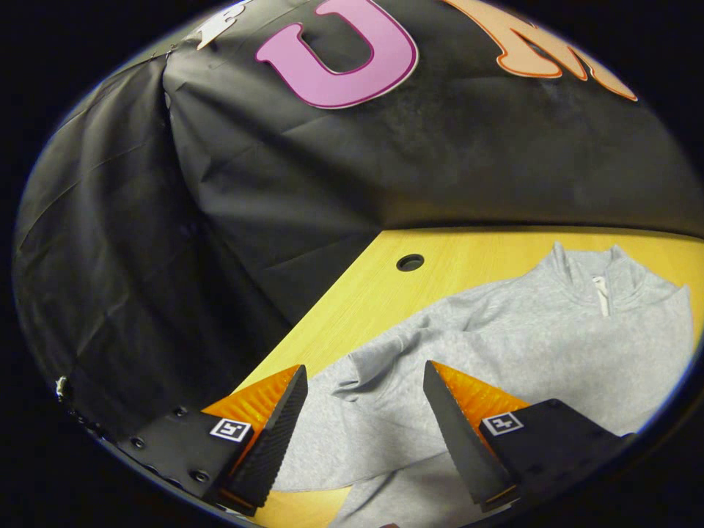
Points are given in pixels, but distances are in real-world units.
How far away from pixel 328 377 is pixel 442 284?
0.210 meters

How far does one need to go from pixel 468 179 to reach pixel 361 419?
1.349ft

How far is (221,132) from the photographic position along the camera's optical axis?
420 millimetres

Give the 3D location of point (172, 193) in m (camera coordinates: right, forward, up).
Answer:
(-0.501, 0.484, 0.223)

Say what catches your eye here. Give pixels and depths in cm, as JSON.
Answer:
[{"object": "wall", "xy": [187, 220], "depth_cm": 53.2}, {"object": "folded sleeve", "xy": [407, 359], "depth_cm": 22.6}, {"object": "garment", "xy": [539, 345], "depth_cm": 15.1}]

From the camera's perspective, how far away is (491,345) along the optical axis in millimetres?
182

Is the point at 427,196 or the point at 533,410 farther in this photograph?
the point at 427,196

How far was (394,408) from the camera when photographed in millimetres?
180

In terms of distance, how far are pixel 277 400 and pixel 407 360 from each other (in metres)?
0.164

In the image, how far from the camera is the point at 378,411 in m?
0.182

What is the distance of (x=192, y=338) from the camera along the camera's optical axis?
2.040 feet

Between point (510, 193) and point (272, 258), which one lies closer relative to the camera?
point (510, 193)

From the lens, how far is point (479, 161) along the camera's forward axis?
0.308 meters

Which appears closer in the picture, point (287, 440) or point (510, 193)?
point (287, 440)

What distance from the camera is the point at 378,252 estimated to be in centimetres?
46.3

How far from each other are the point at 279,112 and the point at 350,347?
0.499 m

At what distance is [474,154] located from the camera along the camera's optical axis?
30.3 cm

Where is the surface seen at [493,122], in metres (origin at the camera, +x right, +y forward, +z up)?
(0.215, 0.250, 0.254)
